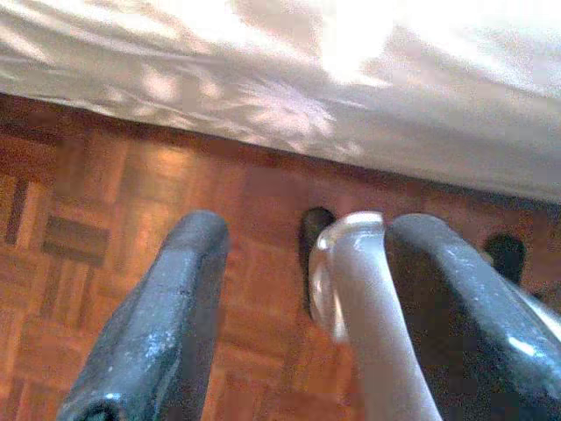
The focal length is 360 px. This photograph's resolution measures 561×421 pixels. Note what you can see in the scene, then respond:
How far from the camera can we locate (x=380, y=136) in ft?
1.033

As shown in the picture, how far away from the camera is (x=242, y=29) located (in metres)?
0.246

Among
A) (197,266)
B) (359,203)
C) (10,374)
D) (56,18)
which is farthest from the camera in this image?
(10,374)

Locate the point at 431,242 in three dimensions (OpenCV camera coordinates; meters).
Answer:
(0.033, 0.007, 0.080)

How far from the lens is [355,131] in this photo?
0.319 metres

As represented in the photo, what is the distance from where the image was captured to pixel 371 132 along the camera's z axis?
1.028 feet

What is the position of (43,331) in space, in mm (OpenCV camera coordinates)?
(-505, 249, 731)

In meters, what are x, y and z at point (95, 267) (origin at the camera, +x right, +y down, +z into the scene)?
(-0.380, 0.112, 0.702)

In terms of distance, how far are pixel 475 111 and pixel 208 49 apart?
0.655 ft

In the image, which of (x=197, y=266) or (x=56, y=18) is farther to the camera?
(x=56, y=18)

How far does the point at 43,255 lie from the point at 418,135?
29.63 inches

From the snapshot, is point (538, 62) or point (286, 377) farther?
point (286, 377)

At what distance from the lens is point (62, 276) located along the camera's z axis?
712 millimetres

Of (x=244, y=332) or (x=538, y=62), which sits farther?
(x=244, y=332)

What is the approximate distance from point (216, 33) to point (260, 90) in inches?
2.32

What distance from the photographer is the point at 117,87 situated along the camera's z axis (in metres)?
0.339

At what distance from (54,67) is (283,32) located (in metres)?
0.221

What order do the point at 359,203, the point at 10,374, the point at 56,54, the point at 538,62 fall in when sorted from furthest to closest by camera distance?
the point at 10,374 → the point at 359,203 → the point at 56,54 → the point at 538,62

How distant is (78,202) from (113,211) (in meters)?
0.077

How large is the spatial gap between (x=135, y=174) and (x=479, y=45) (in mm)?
613

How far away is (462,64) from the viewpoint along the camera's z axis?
9.03 inches

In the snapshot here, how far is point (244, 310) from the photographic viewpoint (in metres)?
0.683

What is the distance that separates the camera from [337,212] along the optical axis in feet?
2.131
